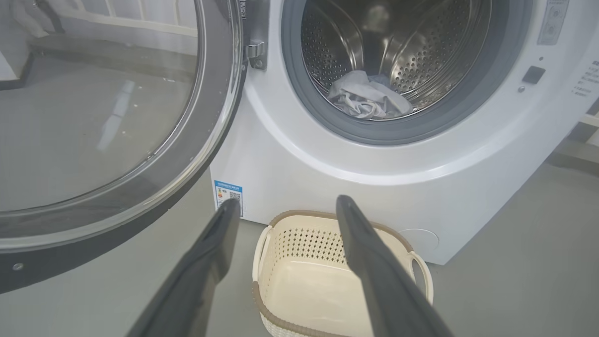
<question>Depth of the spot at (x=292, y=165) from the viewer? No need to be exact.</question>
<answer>45 centimetres</answer>
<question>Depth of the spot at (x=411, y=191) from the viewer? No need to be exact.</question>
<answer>45 centimetres</answer>
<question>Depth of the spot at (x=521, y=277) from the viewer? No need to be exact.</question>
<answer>57 centimetres</answer>
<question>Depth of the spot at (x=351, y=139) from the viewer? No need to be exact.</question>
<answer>42 centimetres</answer>
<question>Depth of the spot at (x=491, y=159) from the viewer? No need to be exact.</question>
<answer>38 centimetres</answer>
